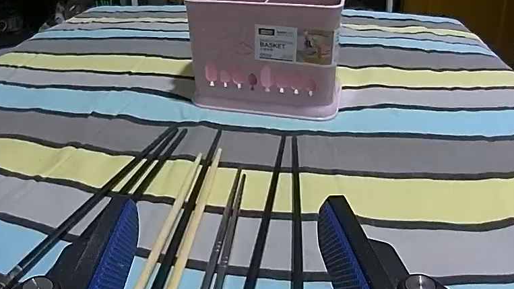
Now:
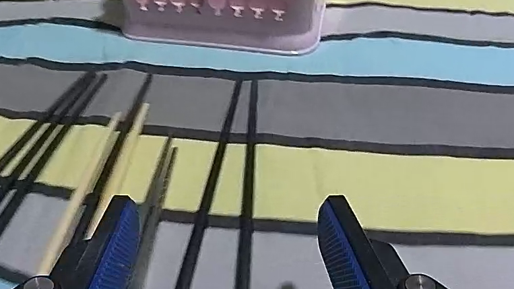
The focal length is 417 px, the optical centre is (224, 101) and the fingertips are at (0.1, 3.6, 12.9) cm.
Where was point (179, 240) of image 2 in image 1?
[252, 228]
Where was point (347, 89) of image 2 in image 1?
[359, 140]
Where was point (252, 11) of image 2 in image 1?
[292, 89]
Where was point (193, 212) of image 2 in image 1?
[260, 211]
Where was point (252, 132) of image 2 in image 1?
[296, 166]
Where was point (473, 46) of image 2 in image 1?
[451, 111]
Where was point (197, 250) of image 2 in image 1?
[265, 233]
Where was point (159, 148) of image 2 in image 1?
[233, 175]
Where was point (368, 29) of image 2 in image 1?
[372, 102]
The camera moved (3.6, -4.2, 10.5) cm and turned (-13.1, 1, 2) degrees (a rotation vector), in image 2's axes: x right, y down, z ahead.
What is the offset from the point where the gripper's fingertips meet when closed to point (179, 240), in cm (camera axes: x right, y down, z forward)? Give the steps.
Same point in image 1: (252, 228)
Lens distortion: small
Corrected for the turn = (252, 228) rotated by (13.1, -1, -2) degrees = (246, 128)
Shift in y = 128 - 240 = -112 px
Pixels from centre = 128 - 101 = 27 px
Depth = (focal length × move down - pixels from centre × move ahead) / shift = (417 × (-4.2) - 27 × 10.5) / (-112) = (-1751.4 - 283.5) / (-112) = -2034.9 / (-112) = 18.2 cm
Right of the camera ≈ -2.0 cm
Down from the camera ≈ 6.3 cm
Offset = (right, down, depth) - fingertips = (-2.0, 6.3, 18.2) - (0.1, 3.6, 12.9) = (-2.1, 2.7, 5.3) cm
Would the fingertips close on that exact spot? no
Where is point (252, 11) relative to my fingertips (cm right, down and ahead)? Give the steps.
Same point in image 1: (292, 89)
Lens distortion: small
Corrected for the turn = (292, 89) rotated by (13.1, -1, -2) degrees = (285, -11)
Shift in x = 285 - 252 = 33 px
Pixels from centre = 285 - 224 = 61 px
Depth = (focal length × move right - pixels from centre × move ahead) / shift = (417 × 3.6 - 61 × 10.5) / 33 = (1501.2 - 640.5) / 33 = 860.7 / 33 = 26.1 cm
Right of the camera ≈ 1.8 cm
Down from the camera ≈ -5.8 cm
Offset = (right, down, depth) - fingertips = (1.8, -5.8, 26.1) - (0.1, 3.6, 12.9) = (1.7, -9.4, 13.2) cm
Would the fingertips close on that exact spot? no
